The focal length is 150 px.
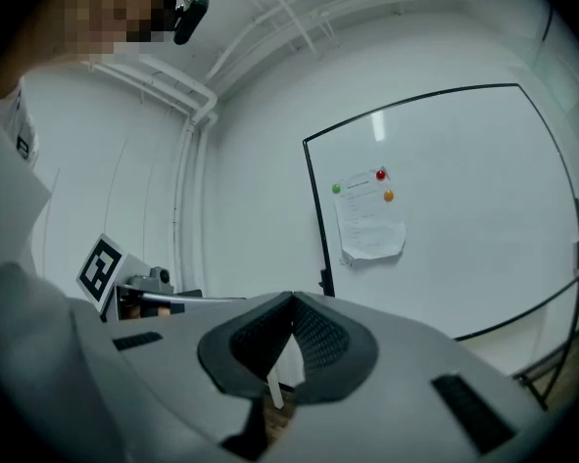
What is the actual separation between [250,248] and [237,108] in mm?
1898

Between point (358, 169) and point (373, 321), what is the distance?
20.98 inches

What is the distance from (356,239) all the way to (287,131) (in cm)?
105.5

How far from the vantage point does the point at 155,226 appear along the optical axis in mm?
983

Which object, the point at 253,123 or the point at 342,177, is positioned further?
the point at 253,123

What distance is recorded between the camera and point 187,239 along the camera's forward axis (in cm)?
123.6

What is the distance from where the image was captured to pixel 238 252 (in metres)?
1.225

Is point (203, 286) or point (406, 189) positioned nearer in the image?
point (406, 189)

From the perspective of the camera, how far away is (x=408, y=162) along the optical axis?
0.382 metres

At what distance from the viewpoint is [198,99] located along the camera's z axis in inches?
44.98

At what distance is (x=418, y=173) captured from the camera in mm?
365

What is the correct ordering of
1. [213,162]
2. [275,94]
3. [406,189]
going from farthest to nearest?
[213,162] → [275,94] → [406,189]

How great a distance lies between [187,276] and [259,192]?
0.995 meters

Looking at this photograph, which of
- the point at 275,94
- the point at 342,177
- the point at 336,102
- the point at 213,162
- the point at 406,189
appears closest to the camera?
the point at 406,189

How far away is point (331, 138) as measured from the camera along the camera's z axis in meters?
0.534

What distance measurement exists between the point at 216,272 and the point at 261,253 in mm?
639

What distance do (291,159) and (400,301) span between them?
1.036 metres

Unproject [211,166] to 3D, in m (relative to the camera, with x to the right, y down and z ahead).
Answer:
(-0.942, -0.766, 1.553)

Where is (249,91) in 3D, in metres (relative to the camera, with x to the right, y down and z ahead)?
(-0.557, -1.914, 1.500)

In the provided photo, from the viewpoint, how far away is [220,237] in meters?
1.395

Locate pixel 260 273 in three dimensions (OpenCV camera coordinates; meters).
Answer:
(-0.218, 0.315, 1.073)

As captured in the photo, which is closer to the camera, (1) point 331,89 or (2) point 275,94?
(1) point 331,89

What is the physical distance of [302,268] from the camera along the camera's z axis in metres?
0.889
